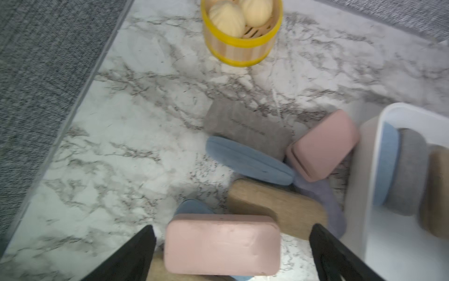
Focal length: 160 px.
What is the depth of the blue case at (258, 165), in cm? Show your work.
True span ≈ 15.1 cm
Edges: (206, 143), (292, 180)
Span in pixels = √((292 - 206)² + (180 - 143)²) = 94 px
Distance = focal length × true span / span in pixels = 160 × 15.1 / 94 = 25.7 cm
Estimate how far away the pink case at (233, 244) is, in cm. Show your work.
True span ≈ 15.7 cm
Edges: (165, 243), (280, 246)
Span in pixels = √((280 - 165)² + (246 - 243)²) = 115 px
Distance = focal length × true span / span in pixels = 160 × 15.7 / 115 = 21.8 cm
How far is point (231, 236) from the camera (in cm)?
21.7
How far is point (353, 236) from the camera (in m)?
0.241
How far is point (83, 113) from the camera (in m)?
0.299
